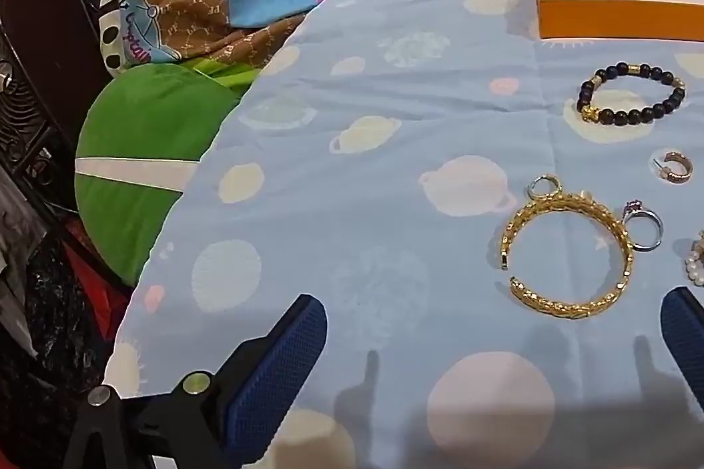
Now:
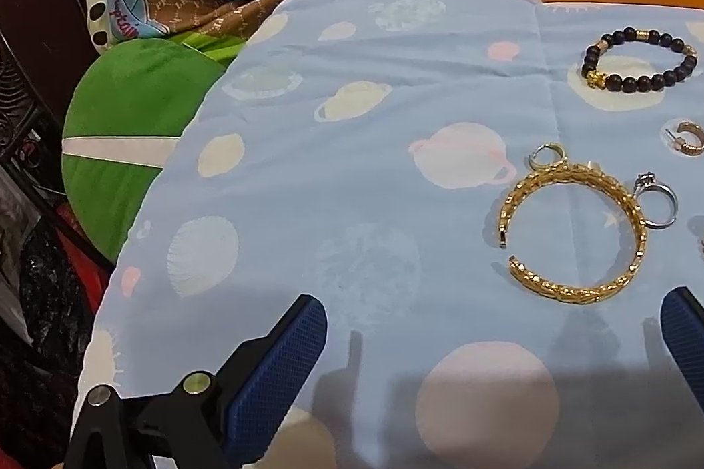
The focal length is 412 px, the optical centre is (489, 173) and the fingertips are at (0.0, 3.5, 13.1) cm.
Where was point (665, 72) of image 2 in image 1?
[654, 105]
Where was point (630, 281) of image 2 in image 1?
[618, 298]
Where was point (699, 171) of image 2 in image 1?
[684, 197]
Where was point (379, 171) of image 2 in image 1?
[389, 199]
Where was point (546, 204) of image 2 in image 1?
[543, 230]
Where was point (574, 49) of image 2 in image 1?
[569, 84]
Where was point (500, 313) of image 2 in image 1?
[501, 327]
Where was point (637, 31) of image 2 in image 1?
[629, 66]
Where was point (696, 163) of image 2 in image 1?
[681, 190]
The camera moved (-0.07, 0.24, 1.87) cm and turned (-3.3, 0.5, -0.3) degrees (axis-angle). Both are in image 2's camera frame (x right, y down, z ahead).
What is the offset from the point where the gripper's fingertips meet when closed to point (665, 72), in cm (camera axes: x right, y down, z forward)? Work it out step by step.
In image 1: (654, 105)
Lens distortion: too large to triangulate
Estimated depth ≈ 20.4 cm
Right of the camera ≈ 9.6 cm
Down from the camera ≈ -5.5 cm
From the fingertips = (right, down, depth) - fingertips = (9.6, -5.5, 20.4) - (0.0, 3.5, 13.1) = (9.6, -9.0, 7.3) cm
If I closed now, would that point be between the fingertips? no
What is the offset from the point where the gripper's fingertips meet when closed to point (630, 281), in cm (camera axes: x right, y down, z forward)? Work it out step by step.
In image 1: (618, 298)
Lens distortion: small
Without the rotation = (618, 298) rotated by (3.3, -0.5, 0.3) degrees = (612, 273)
Parallax in x = 612 - 630 = -18 px
Pixels from centre = 612 - 489 = 123 px
Depth = (focal length × move right - pixels from centre × move ahead) / parallax = (412 × (-0.07) - 123 × 1.87) / (-18) = (-28.84 - 230.01) / (-18) = -258.85 / (-18) = 14.4 cm
Right of the camera ≈ 5.3 cm
Down from the camera ≈ 4.0 cm
From the fingertips = (right, down, depth) - fingertips = (5.3, 4.0, 14.4) - (0.0, 3.5, 13.1) = (5.3, 0.5, 1.3) cm
If I closed now, would that point be between the fingertips? no
